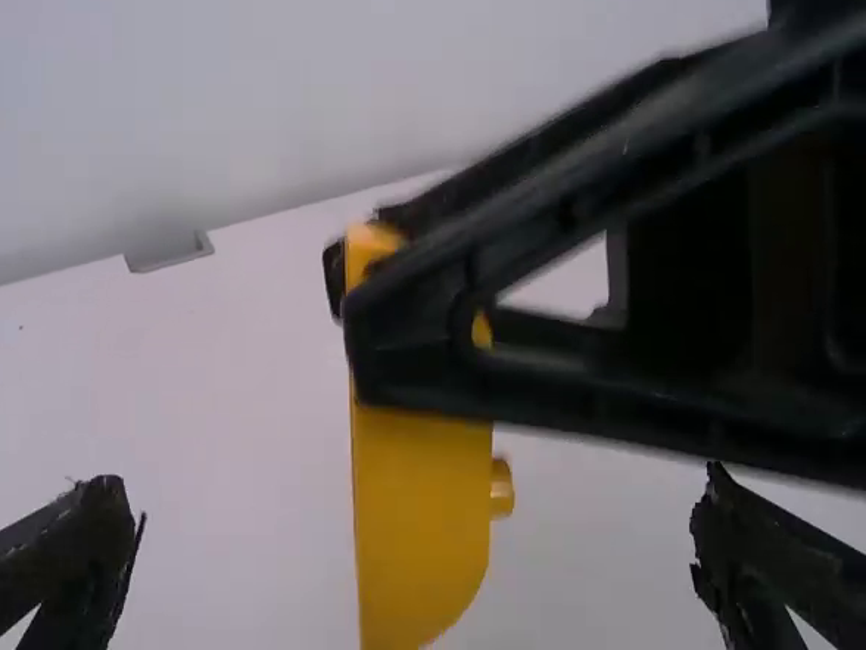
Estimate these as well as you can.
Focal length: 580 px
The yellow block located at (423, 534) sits 7 mm from the gripper's fingertips.
